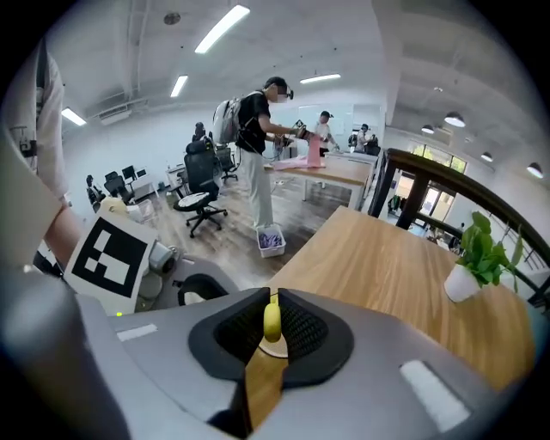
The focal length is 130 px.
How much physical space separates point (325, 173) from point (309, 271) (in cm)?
90.6

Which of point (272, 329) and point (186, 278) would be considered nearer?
point (272, 329)

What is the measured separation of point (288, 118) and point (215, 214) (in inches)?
195.19

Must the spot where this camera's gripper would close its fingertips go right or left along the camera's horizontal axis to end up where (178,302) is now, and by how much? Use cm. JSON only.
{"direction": "left", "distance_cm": 9.9}

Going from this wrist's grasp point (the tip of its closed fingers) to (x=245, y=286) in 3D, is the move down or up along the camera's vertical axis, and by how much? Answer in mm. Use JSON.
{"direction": "down", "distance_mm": 520}

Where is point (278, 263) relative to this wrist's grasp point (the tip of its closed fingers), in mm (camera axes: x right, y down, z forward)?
(54, 350, 1177)

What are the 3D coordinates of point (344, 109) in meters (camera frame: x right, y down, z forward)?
(2.289, -3.736, 3.140)

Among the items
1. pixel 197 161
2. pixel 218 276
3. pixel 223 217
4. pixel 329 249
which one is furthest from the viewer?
pixel 223 217

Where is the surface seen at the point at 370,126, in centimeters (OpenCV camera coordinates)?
(322.0, -323.3, 314.4)

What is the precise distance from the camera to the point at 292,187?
9.358ft

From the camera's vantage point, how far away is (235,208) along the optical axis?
2.266 m

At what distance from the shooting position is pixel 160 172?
12.069 ft

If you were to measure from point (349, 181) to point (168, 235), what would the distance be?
2.486 meters

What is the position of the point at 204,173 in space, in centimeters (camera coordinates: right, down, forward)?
(-96.1, -70.2, 162.1)

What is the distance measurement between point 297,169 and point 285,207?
1108 mm

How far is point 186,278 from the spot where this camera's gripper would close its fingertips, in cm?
9.8

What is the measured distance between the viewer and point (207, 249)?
1.493m

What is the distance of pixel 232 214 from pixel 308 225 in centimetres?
124.0

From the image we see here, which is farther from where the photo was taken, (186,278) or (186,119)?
(186,119)

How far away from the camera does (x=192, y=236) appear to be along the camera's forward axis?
1.698 meters

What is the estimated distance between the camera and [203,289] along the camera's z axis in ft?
0.508

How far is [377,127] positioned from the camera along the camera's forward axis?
9.948 ft

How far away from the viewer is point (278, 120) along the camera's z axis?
4710 mm

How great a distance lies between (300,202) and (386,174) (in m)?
1.851

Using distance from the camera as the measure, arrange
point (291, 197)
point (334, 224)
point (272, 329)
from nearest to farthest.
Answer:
point (272, 329)
point (334, 224)
point (291, 197)

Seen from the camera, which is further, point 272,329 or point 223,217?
point 223,217

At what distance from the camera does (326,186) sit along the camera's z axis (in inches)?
110.64
